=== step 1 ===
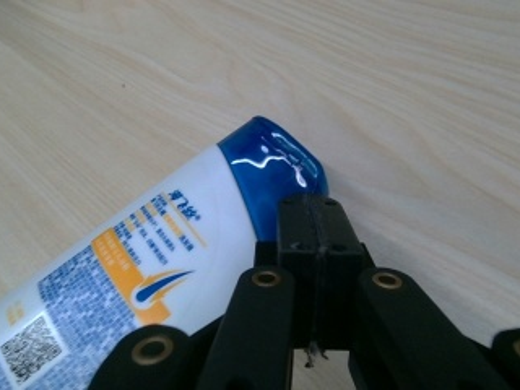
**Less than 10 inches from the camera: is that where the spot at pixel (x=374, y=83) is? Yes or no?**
yes

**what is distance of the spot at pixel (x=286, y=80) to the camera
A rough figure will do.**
7 inches

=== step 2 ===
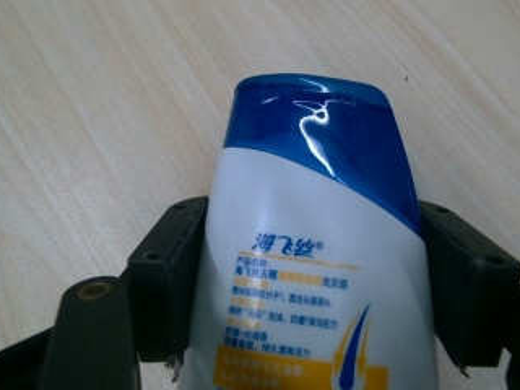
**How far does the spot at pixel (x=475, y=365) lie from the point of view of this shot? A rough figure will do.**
3 inches

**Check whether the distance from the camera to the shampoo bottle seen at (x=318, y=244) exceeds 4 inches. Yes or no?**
no

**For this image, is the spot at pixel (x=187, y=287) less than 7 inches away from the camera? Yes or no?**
yes

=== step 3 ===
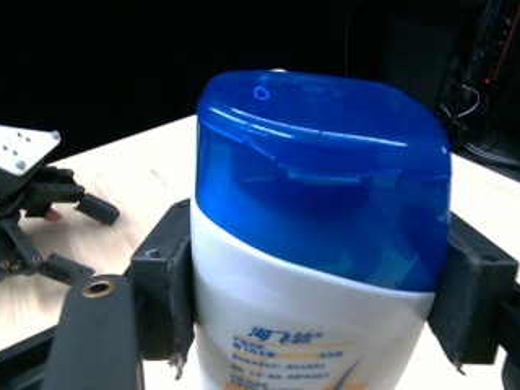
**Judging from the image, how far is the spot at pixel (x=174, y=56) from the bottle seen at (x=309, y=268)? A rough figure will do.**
41 inches

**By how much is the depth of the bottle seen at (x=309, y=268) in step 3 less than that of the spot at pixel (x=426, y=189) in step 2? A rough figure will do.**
2 inches

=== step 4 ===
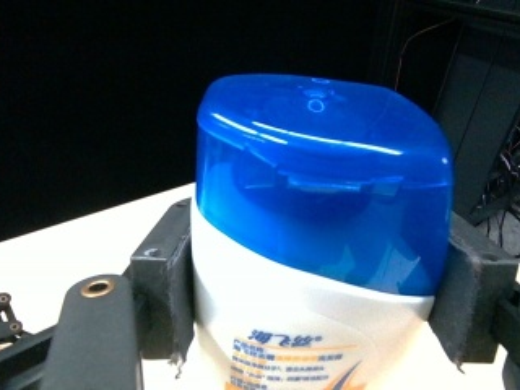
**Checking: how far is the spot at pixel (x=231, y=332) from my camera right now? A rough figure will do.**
3 inches

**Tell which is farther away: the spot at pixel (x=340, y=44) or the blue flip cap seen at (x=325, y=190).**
the spot at pixel (x=340, y=44)

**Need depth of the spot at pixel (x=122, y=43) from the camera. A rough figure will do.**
29 inches

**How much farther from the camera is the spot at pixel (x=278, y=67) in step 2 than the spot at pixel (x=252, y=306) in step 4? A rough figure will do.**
2 inches

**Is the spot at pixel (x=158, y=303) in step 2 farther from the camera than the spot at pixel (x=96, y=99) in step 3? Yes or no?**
no

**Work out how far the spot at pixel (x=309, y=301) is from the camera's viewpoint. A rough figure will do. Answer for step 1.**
3 inches

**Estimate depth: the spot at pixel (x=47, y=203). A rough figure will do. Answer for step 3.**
14 inches

